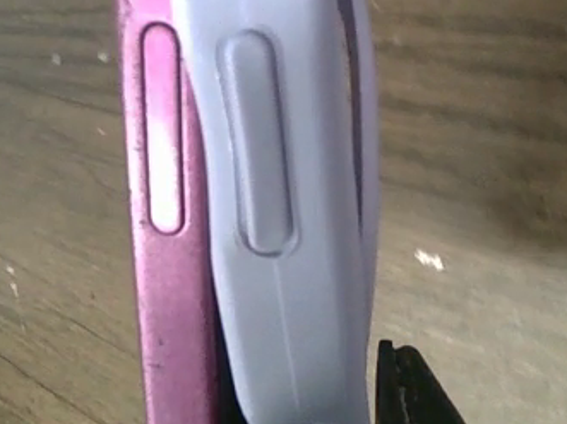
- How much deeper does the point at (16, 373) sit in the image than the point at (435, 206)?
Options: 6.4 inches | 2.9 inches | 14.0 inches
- 6.4 inches
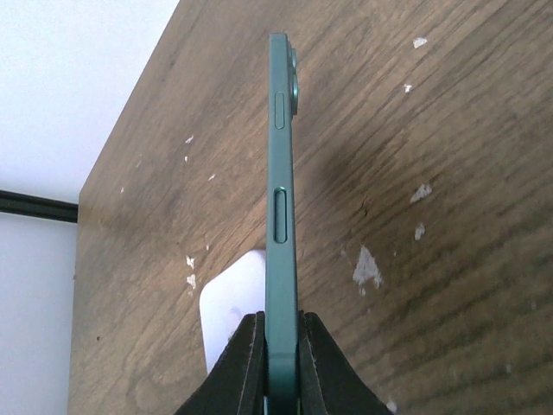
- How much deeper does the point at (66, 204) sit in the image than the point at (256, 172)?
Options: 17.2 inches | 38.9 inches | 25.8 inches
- 17.2 inches
